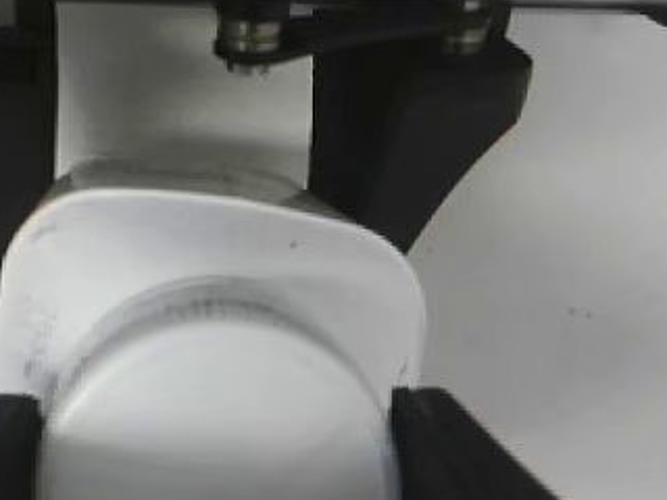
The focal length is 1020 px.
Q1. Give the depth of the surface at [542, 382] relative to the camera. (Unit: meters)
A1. 0.237 m or so.

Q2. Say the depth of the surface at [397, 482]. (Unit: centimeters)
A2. It's 10.6 cm away.

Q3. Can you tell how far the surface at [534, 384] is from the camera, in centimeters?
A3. Its depth is about 23.6 cm.

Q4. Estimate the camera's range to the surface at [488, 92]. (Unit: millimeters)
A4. The depth is 152 mm.

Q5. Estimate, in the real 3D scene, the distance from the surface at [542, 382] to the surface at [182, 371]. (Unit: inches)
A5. 6.0 in

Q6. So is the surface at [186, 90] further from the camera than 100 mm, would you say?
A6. Yes.

